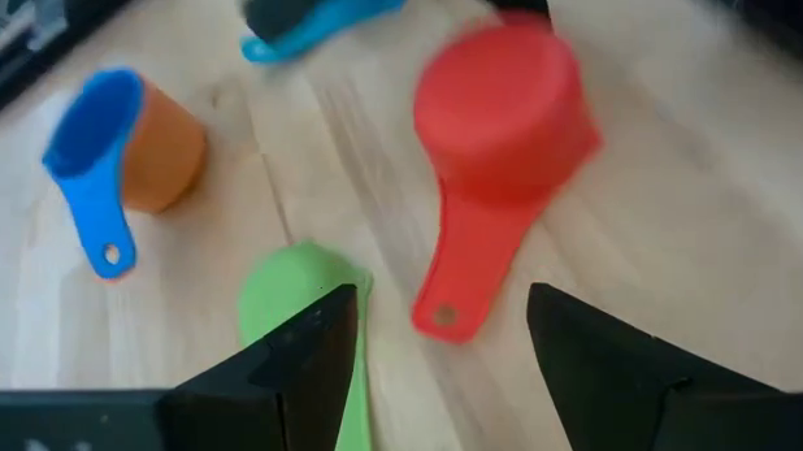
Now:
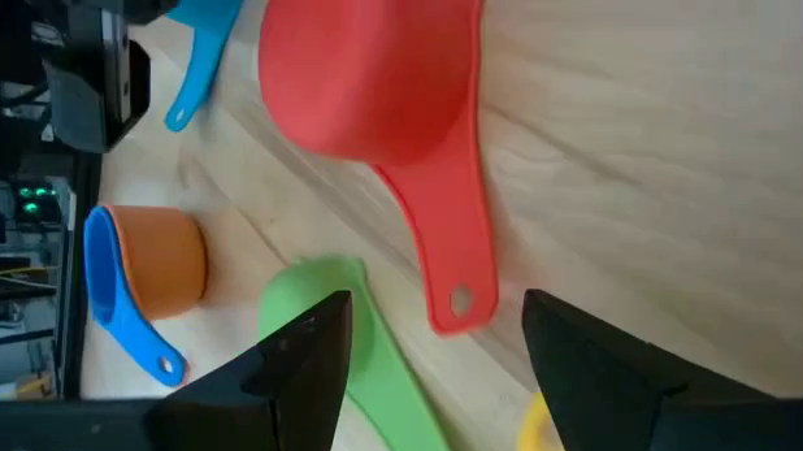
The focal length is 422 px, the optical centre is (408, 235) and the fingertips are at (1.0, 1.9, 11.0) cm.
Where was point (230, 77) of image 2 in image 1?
[329, 58]
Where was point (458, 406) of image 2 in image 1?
[397, 446]
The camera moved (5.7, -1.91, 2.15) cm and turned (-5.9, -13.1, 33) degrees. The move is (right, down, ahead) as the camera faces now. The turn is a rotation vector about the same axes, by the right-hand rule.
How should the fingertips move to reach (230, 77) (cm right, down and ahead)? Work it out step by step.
In image 1: (329, 58)
Lens distortion: small
With the camera's turn undone = (329, 58) rotated by (5.9, 13.1, -33) degrees = (325, 62)
Disparity in x = 325 - 230 = 95 px
Pixels from centre = 325 - 408 = -83 px
Depth = (focal length * move right - pixels from centre * move ahead) / disparity = (422 * 5.7 - (-83) * 2.15) / 95 = (2405.4 - (-178.45)) / 95 = 2583.85 / 95 = 27.2 cm
Right of the camera = (x - centre x) * depth / focal length = (230 - 408) * 27.2 / 422 = -11.5 cm
Down from the camera = (y - centre y) * depth / focal length = (77 - 235) * 27.2 / 422 = -10.2 cm
From the fingertips = (right, down, depth) - fingertips = (-11.5, -10.2, 27.2) - (1.0, 1.9, 11.0) = (-12.5, -12.1, 16.2) cm
Between the fingers? no
